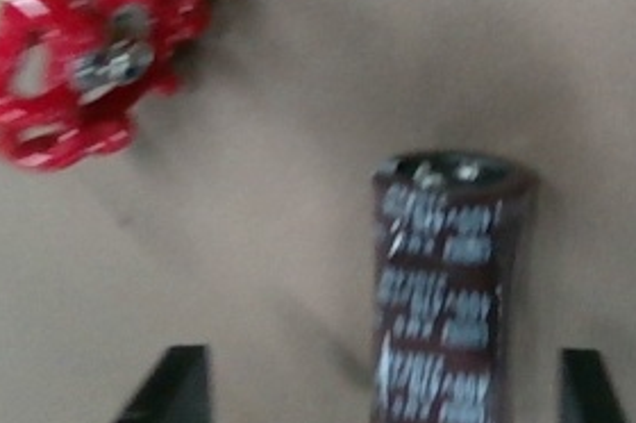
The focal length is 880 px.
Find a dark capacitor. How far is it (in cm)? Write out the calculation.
Position in the image: (448, 358)
Edge pixels: (375, 327), (507, 329)
Size in the image = √((507 − 375)² + (329 − 327)²) = 132 px
Physical size ≈ 2.4 cm
Depth = focal length × physical size / size in the image = 880 × 2.4 / 132 = 16.0 cm
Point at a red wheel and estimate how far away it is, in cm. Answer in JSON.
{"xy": [76, 28], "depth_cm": 14.1}
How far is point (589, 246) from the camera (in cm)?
17.9
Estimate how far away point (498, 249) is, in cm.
15.5
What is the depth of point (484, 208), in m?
0.153
